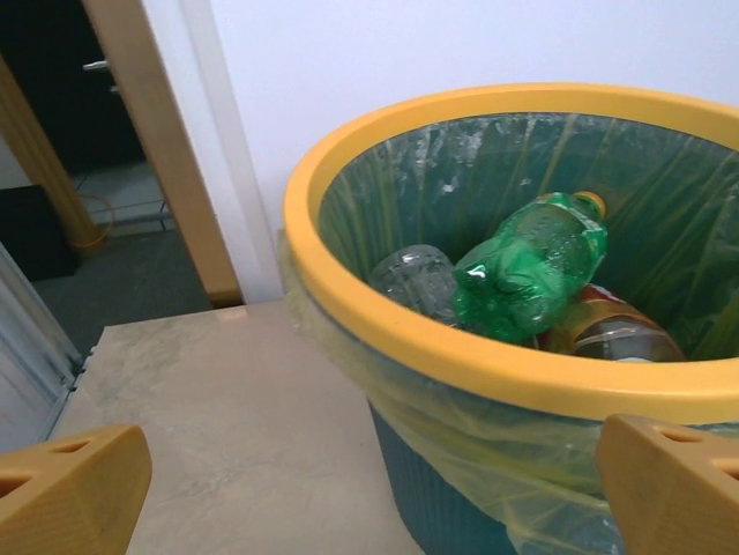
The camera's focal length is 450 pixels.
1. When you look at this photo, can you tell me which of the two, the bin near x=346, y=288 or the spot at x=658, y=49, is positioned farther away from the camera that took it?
The spot at x=658, y=49.
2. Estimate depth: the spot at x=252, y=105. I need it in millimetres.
Approx. 505 millimetres.
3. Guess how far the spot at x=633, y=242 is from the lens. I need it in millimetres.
Approx. 320 millimetres.
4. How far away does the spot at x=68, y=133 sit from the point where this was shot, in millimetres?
Approx. 2353 millimetres.
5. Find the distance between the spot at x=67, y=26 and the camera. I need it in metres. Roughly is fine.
Approx. 2.03 metres.
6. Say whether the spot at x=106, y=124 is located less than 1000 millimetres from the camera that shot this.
No.
